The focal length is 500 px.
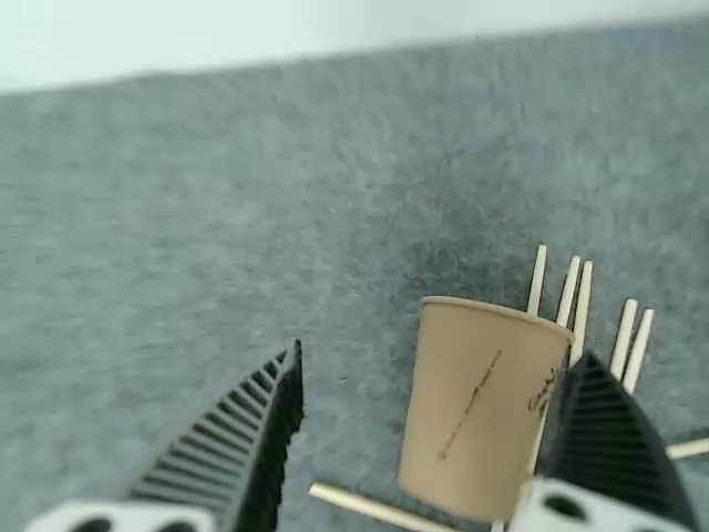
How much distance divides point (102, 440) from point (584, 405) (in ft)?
0.815

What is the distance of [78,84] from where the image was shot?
0.340 meters

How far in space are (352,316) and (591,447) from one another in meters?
0.197

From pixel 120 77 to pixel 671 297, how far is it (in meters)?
0.375

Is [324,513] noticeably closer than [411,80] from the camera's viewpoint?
Yes

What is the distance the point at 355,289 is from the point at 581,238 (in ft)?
0.443

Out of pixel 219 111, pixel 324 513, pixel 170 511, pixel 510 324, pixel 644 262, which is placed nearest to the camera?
pixel 170 511

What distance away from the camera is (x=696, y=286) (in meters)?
0.283

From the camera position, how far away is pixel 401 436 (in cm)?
26.1

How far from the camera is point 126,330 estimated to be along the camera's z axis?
28.0 cm

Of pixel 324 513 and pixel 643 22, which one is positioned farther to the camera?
pixel 643 22

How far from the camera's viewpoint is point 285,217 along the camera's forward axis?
0.302 metres

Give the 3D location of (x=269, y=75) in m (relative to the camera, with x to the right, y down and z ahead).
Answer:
(-0.056, -0.131, 0.341)

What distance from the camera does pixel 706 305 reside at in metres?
0.279

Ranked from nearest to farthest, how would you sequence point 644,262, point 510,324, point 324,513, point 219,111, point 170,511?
point 170,511
point 510,324
point 324,513
point 644,262
point 219,111

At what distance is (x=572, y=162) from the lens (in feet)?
1.011

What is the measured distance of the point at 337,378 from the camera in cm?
27.0

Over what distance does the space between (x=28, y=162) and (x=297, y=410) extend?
0.299 meters

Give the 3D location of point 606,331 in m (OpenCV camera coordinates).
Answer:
(0.139, 0.035, 0.275)

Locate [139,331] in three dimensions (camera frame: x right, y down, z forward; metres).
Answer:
(-0.119, 0.035, 0.280)

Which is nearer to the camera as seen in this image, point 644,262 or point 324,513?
point 324,513

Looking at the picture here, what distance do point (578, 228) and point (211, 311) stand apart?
21.8 cm

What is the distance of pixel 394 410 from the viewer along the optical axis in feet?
0.869
